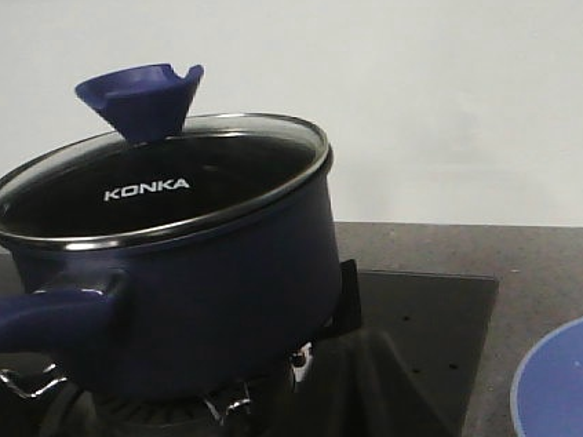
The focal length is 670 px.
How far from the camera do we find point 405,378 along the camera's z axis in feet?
0.315

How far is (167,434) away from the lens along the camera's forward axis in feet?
1.128

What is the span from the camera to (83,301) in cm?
26.0

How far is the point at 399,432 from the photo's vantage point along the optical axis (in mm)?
82

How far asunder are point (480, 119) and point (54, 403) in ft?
1.238

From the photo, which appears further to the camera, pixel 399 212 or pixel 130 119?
pixel 399 212

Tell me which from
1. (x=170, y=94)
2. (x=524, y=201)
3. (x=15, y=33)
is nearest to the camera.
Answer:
(x=170, y=94)

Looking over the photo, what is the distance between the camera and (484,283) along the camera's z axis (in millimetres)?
478

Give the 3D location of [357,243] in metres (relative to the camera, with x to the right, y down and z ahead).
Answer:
(0.057, 0.022, 0.581)

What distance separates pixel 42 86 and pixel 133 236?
0.462 metres

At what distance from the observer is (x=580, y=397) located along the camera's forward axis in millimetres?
317

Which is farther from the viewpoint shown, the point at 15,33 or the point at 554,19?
the point at 15,33

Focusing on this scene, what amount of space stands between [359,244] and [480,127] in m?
0.143

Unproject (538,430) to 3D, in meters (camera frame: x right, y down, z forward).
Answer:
(0.108, 0.093, 0.292)

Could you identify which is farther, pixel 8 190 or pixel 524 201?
pixel 524 201

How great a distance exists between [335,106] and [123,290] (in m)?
0.355

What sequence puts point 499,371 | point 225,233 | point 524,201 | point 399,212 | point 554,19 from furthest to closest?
point 399,212 > point 524,201 > point 554,19 > point 499,371 > point 225,233

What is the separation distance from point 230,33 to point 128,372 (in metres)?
0.374

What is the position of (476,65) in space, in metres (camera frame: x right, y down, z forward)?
(0.150, -0.125, 0.536)

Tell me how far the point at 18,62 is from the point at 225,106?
209mm

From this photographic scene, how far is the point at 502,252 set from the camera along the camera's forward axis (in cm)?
51.9

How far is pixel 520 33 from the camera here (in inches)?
20.31

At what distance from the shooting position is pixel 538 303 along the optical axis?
0.451 metres
